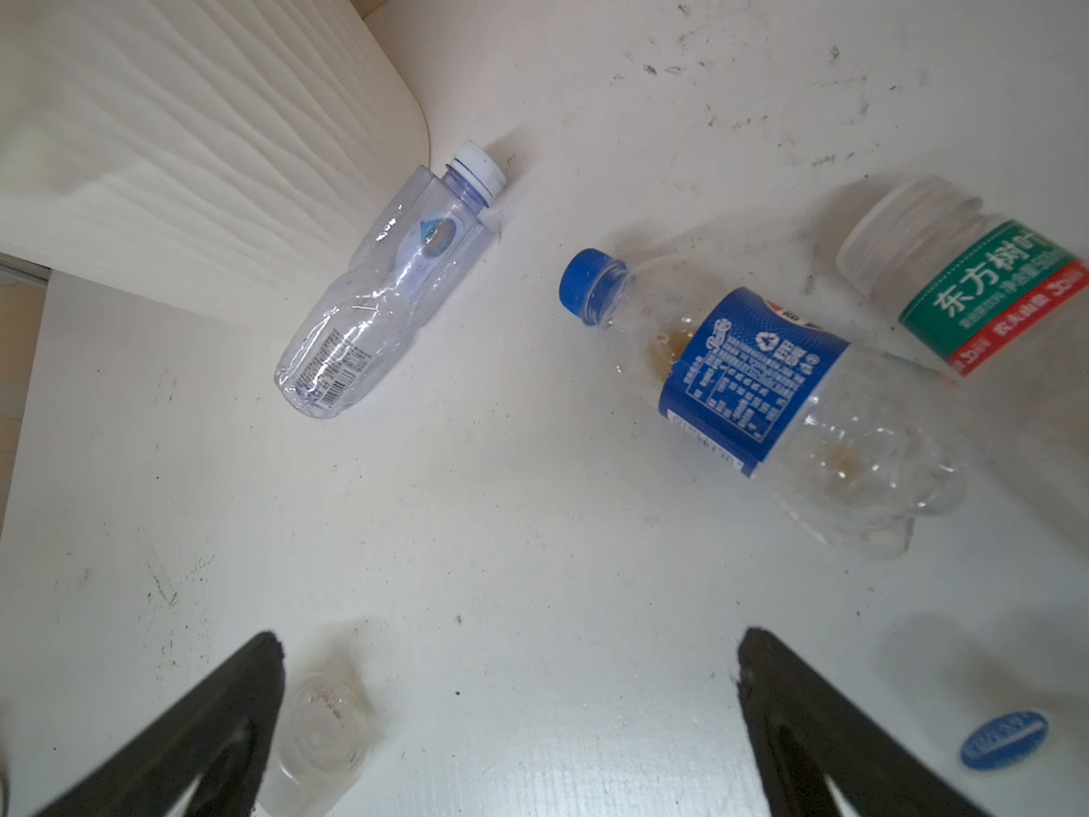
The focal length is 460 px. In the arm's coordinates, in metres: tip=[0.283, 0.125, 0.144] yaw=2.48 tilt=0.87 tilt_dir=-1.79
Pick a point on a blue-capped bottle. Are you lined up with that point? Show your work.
Blue-capped bottle: at (811, 410)
Where the gripper would land if it went straight down: (643, 600)
Gap right in the picture: about 0.070 m
Gap up in the picture: about 0.061 m
Picture right, in the arm's axes = (cos(yaw), sin(yaw)) = (cos(2.48), sin(2.48)) = (-0.789, 0.614)
Picture up, in the arm's axes = (-sin(yaw), cos(yaw)) = (-0.614, -0.789)
Move = gap right * picture right + gap up * picture up = 0.070 * (-0.789, 0.614) + 0.061 * (-0.614, -0.789) = (-0.093, -0.005) m
Target = tip + move = (0.283, 0.125) + (-0.093, -0.005) = (0.190, 0.120) m
Length of the move = sqrt((-0.093)^2 + (-0.005)^2) = 0.093 m
Lined up (within 0.02 m)? 0.093 >= 0.02, so no
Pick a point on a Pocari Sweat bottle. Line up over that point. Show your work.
Pocari Sweat bottle: at (430, 233)
Where the gripper would land if it went straight down: (643, 600)
Gap right in the picture: about -0.092 m
Gap up in the picture: about 0.180 m
Picture right, in the arm's axes = (cos(yaw), sin(yaw)) = (cos(2.48), sin(2.48)) = (-0.789, 0.614)
Picture up, in the arm's axes = (-sin(yaw), cos(yaw)) = (-0.614, -0.789)
Move = gap right * picture right + gap up * picture up = -0.092 * (-0.789, 0.614) + 0.180 * (-0.614, -0.789) = (-0.038, -0.199) m
Target = tip + move = (0.283, 0.125) + (-0.038, -0.199) = (0.245, -0.074) m
Length of the move = sqrt((-0.038)^2 + (-0.199)^2) = 0.203 m
Lined up to begin with (within 0.02 m)? 0.203 >= 0.02, so no
